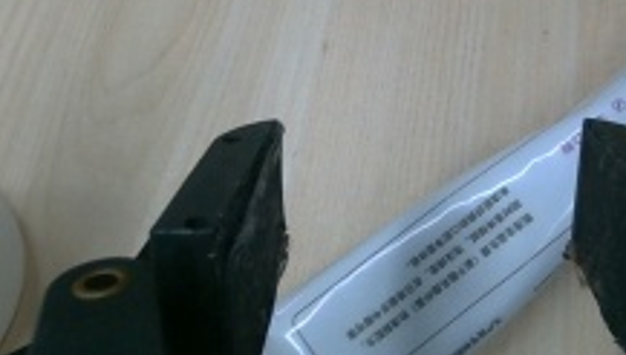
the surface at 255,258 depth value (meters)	0.087
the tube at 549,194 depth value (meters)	0.146
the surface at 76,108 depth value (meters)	0.217
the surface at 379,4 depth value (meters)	0.204
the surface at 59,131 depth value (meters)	0.215
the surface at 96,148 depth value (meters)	0.209
